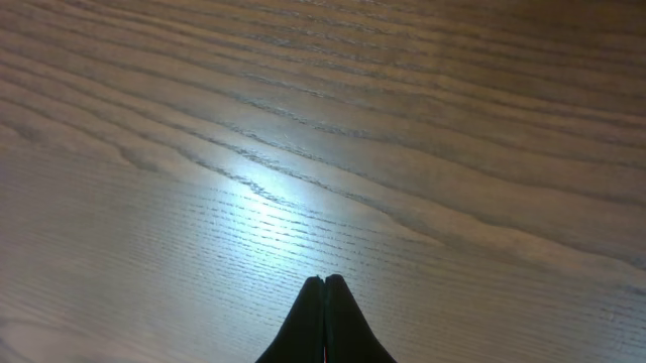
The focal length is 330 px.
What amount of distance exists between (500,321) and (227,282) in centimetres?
17.9

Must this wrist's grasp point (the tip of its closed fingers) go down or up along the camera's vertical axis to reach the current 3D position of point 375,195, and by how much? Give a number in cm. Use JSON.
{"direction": "up", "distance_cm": 2.6}

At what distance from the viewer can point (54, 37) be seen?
193 millimetres

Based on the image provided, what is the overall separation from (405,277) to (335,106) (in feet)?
0.366

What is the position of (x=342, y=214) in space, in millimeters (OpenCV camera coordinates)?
(13, 20, 194)

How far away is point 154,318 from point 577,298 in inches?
11.52

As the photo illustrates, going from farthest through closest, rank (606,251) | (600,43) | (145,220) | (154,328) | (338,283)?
(154,328) > (145,220) > (606,251) > (600,43) > (338,283)

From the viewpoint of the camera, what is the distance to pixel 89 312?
0.278 meters

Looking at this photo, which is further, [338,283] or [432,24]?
[432,24]

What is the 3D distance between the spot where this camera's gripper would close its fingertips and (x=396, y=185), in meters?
0.101

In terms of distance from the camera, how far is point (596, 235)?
167mm

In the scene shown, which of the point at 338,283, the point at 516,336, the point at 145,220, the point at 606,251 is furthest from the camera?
the point at 145,220

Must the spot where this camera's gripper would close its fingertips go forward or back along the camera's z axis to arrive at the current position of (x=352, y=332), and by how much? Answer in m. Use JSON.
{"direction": "back", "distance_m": 0.032}

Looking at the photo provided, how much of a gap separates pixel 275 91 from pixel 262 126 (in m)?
0.021

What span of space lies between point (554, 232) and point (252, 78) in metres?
0.180

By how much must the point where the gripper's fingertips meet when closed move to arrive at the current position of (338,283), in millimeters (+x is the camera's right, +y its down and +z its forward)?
(5, -7, -8)

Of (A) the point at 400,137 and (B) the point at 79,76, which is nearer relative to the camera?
(A) the point at 400,137

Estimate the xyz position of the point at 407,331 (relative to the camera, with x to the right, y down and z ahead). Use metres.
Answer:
(0.057, 0.099, 0.214)

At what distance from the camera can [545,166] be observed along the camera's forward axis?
6.33 inches

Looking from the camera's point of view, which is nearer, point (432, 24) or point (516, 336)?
point (432, 24)

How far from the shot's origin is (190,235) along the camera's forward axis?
0.224 metres

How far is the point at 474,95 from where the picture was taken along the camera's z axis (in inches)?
6.16

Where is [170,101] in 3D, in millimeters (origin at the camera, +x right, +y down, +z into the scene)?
(-88, -46, 192)

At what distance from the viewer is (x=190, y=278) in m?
0.239

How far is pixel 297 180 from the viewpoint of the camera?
19.2cm

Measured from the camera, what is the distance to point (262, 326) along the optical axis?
24.0 centimetres

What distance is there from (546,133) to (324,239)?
130 mm
